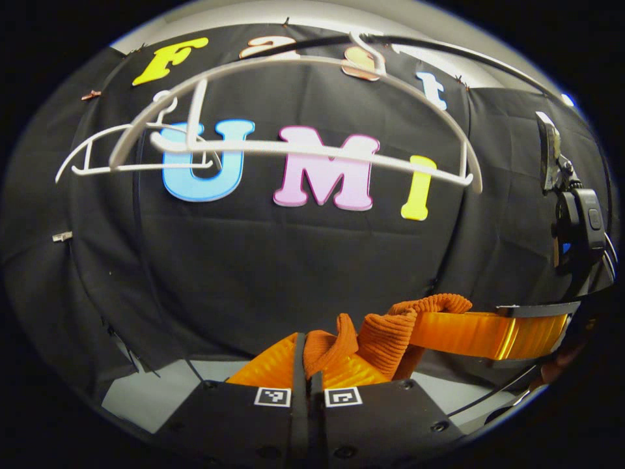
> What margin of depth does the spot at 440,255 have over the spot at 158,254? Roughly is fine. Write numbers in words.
Fourteen inches
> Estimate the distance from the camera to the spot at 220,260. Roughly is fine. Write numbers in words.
Twenty-seven inches
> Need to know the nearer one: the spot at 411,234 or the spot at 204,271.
The spot at 204,271
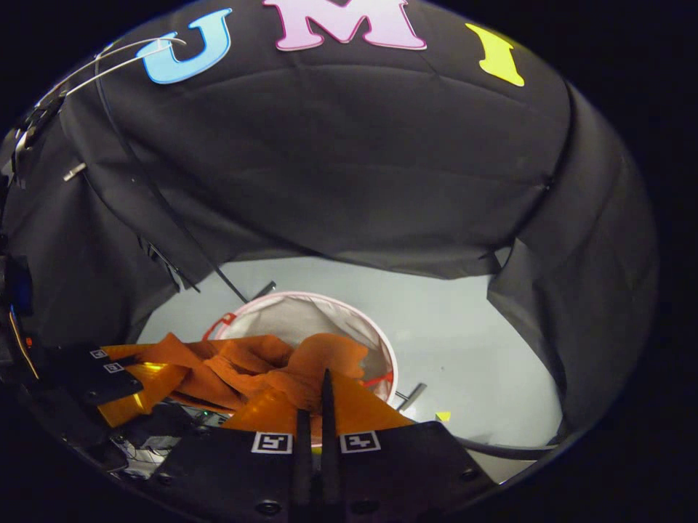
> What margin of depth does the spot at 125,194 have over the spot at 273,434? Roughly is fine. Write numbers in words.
Nineteen inches
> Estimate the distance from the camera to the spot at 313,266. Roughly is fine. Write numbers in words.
Forty-seven inches
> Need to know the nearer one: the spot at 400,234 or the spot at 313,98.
The spot at 313,98
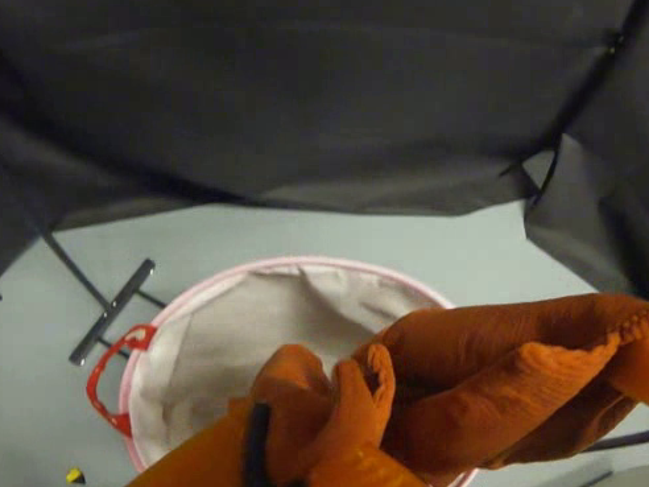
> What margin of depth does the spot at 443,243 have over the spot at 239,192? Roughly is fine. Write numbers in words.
Eleven inches
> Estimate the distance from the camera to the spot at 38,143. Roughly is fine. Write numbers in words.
Twenty-six inches
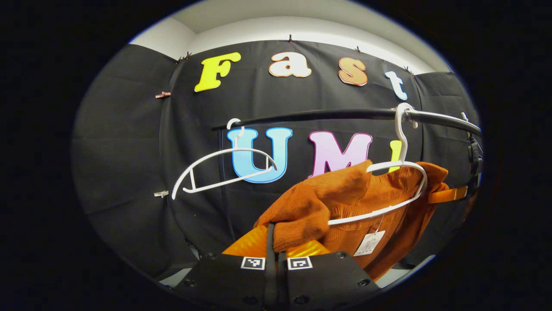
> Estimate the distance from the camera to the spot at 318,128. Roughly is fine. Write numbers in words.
Twenty-seven inches
